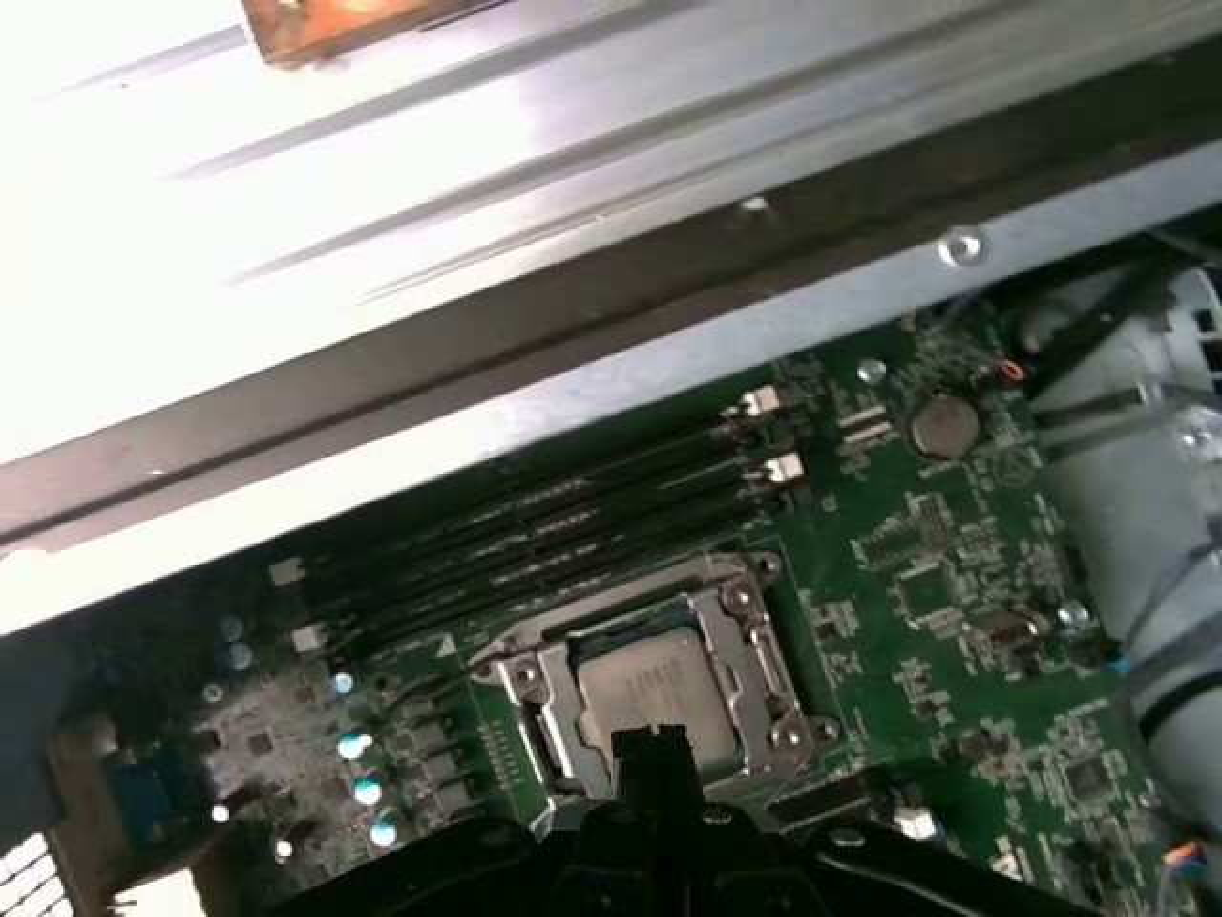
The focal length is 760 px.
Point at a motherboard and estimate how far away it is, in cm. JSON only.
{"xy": [808, 562], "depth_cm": 23.8}
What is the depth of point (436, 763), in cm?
23.1
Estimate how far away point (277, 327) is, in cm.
25.8
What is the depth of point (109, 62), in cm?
25.2
